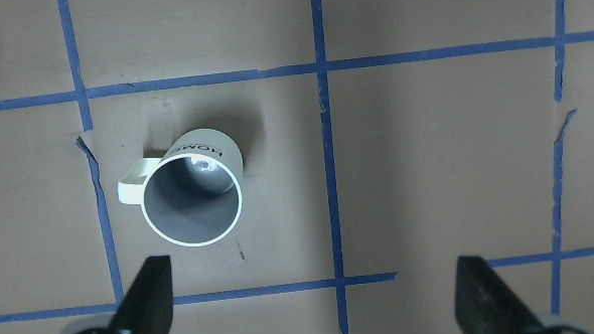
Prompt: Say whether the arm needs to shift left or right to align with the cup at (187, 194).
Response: left

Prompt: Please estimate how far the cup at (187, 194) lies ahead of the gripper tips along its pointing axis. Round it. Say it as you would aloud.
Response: thirty-one centimetres

